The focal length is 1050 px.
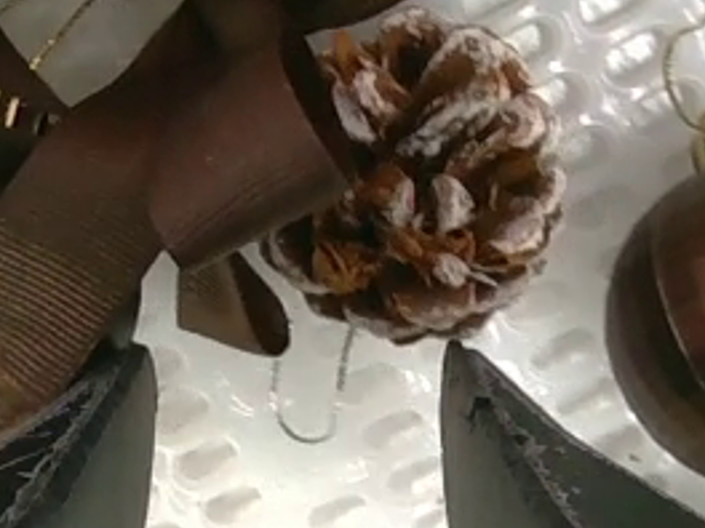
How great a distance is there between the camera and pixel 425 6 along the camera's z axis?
0.17 m

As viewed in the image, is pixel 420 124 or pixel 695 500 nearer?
pixel 420 124

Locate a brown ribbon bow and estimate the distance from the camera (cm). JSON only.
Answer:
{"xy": [84, 166], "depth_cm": 12.8}

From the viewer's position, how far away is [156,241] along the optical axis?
0.423ft

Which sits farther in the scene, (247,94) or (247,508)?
(247,508)

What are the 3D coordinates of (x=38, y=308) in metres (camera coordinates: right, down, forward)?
(-0.038, 0.005, 0.126)

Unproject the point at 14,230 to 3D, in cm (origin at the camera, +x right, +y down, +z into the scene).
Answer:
(-4.1, -0.4, 12.6)

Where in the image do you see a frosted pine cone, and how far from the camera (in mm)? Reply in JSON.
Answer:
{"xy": [423, 182], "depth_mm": 137}

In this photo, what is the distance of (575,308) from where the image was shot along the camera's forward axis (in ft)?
0.58

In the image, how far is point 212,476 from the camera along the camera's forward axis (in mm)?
187

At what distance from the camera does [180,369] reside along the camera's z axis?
0.18 metres

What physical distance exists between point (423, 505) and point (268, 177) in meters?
0.09

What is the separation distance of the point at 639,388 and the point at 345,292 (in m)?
0.04

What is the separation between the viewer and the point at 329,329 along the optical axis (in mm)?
180

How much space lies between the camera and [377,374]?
0.18m

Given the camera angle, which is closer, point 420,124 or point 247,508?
point 420,124

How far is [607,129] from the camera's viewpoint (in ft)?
0.56

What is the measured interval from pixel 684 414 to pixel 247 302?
6.3 cm

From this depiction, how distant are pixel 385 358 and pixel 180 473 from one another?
43 mm
